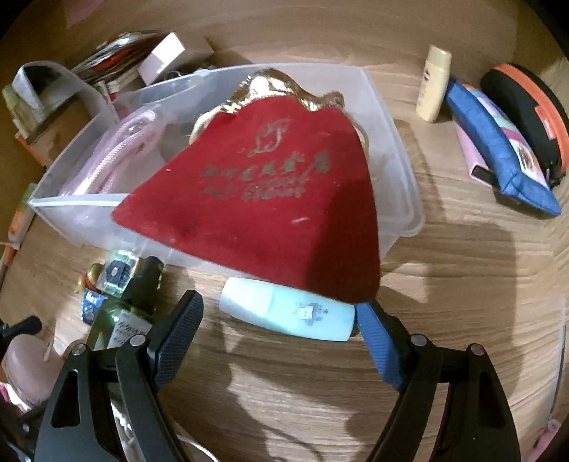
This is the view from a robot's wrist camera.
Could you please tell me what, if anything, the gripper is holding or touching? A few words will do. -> A white, rounded object
What's the z-distance of point 103,278 from the camera? Reply in plain English. -> It's roughly 124 mm from the lens.
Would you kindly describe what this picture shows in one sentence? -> A black gripper is around a white, rounded object on a wooden table, in front of a clear plastic bin with a red and gold packet draped over its edge and various small items around it.
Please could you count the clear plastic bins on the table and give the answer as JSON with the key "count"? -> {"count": 1}
Depth order question: does point 219,364 come after point 447,145 going away from the camera? -> no
Is point 211,298 more than 67 mm from where the picture was taken? -> yes
Find the depth of the spot at 287,313. Reply in plain English. -> That's 108 mm.
